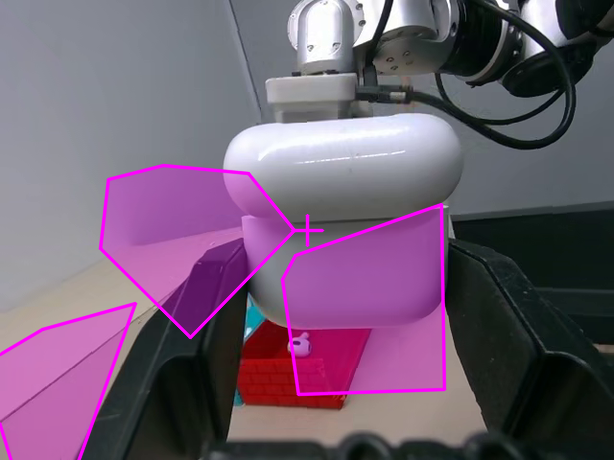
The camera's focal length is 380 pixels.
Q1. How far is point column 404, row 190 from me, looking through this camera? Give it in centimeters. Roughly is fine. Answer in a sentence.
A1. The picture puts point column 404, row 190 at a depth of 7 centimeters.

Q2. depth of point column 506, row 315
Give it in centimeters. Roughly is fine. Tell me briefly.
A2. The depth at point column 506, row 315 is 6 centimeters.

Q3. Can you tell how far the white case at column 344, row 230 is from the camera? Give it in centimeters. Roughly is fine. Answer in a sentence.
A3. Seen from the camera, the white case at column 344, row 230 lies at a depth of 8 centimeters.

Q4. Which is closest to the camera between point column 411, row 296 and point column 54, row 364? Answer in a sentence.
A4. Comparing point column 411, row 296 with point column 54, row 364, the nearer to the camera is point column 411, row 296.

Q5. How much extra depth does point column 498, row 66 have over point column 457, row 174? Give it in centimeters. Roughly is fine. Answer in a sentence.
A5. Subtracting the depth of point column 457, row 174 from that of point column 498, row 66 gives 25 centimeters.

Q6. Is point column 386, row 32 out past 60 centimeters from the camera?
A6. no

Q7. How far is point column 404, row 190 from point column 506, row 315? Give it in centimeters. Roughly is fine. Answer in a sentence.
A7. In the real scene, point column 404, row 190 and point column 506, row 315 are separated by 3 centimeters, point to point.

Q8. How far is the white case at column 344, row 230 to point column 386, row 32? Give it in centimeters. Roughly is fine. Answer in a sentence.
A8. Between the white case at column 344, row 230 and point column 386, row 32, the distance is 23 centimeters.

